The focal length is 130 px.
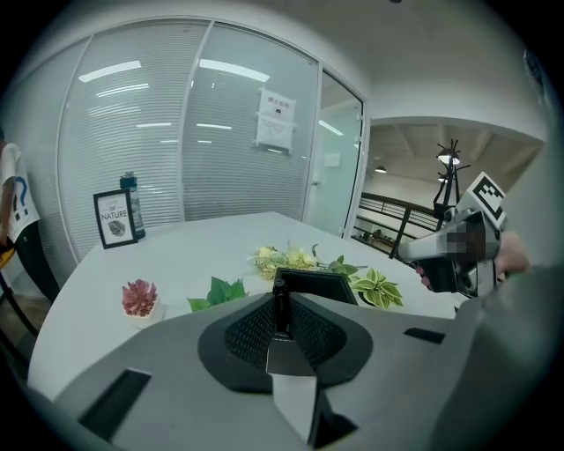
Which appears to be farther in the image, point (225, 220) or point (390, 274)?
point (225, 220)

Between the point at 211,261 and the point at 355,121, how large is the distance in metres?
2.326

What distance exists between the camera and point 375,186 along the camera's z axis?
174.49 inches

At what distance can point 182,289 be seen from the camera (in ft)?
0.754

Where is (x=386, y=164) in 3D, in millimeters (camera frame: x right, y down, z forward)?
(3850, -2333, 3900)

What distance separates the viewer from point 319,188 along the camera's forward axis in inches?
84.90

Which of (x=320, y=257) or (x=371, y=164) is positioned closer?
(x=320, y=257)

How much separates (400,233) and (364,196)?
783 mm

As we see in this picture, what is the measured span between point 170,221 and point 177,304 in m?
0.834

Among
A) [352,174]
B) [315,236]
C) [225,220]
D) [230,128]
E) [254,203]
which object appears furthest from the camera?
[352,174]

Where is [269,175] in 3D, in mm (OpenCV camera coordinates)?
(-106, -427, 1053)

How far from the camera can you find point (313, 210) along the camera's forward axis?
91.41 inches

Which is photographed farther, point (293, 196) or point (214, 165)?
point (293, 196)

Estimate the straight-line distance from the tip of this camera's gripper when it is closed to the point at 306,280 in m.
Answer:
0.060

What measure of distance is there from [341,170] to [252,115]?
4.921 ft

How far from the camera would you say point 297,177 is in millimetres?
1196

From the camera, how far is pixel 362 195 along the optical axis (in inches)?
75.04

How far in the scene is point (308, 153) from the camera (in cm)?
116.4

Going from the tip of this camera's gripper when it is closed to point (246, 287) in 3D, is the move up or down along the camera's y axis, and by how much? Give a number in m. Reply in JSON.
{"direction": "down", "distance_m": 0.077}

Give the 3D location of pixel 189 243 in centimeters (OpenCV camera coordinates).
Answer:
(-32.5, 5.8, 41.3)

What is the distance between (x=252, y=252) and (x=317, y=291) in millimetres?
281

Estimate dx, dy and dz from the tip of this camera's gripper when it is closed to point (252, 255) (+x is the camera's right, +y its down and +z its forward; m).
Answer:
(-0.081, 0.018, 0.212)

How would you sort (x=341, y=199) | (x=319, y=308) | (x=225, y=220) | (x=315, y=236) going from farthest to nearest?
(x=341, y=199) > (x=225, y=220) > (x=315, y=236) > (x=319, y=308)

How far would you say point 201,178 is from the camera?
0.804 m

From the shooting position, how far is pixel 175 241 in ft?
1.342

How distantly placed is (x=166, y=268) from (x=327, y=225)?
2168mm

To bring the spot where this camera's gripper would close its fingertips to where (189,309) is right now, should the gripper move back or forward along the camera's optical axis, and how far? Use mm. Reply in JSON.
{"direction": "forward", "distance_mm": 81}
